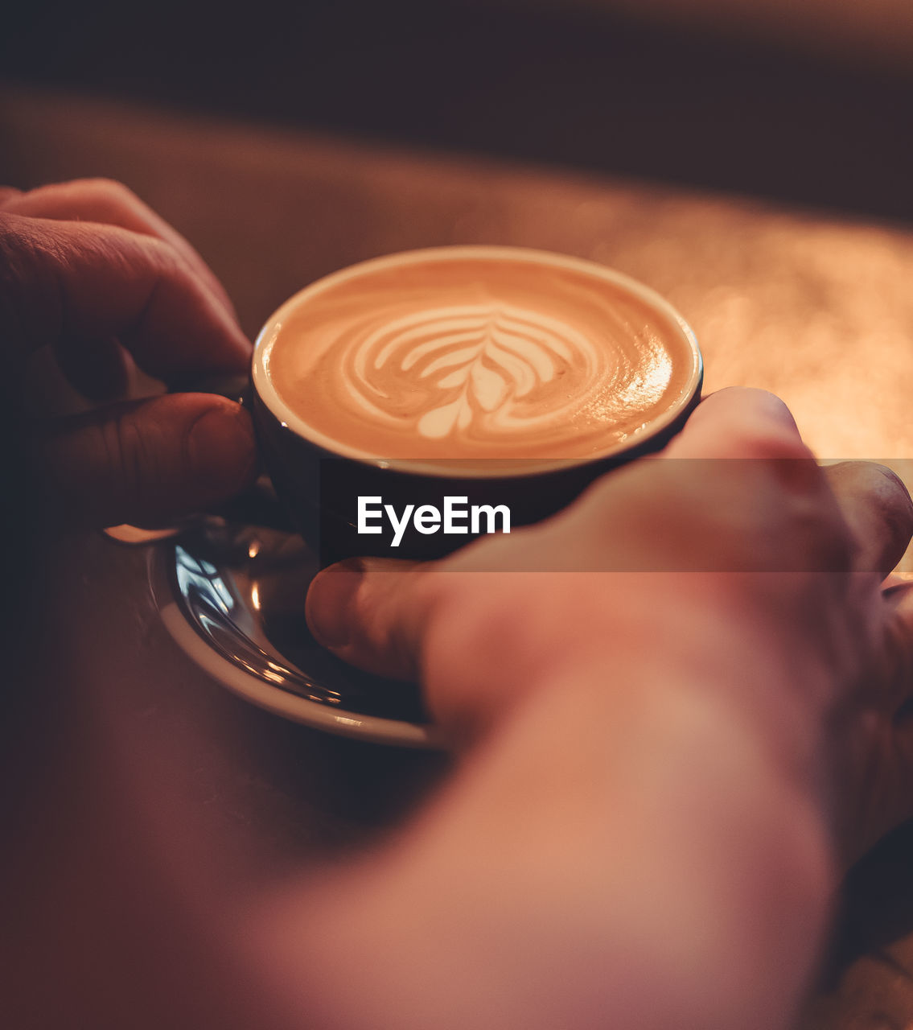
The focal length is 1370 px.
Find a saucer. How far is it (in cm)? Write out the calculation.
Location: (273, 635)
Edge pixels: (159, 544), (437, 746)
Apparent size = √((437 - 159)² + (746 - 544)²) = 344 px
Real size ≈ 6.9 cm
Depth = focal length · real size / apparent size = 1370 · 6.9 / 344 = 27.5 cm
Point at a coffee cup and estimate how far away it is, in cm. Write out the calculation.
Location: (462, 394)
Edge pixels: (258, 438), (697, 345)
Apparent size = √((697 - 258)² + (438 - 345)²) = 449 px
Real size ≈ 9.7 cm
Depth = focal length · real size / apparent size = 1370 · 9.7 / 449 = 29.6 cm
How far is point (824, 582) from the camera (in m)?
0.256
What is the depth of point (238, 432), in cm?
29.6
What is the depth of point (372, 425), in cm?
28.7
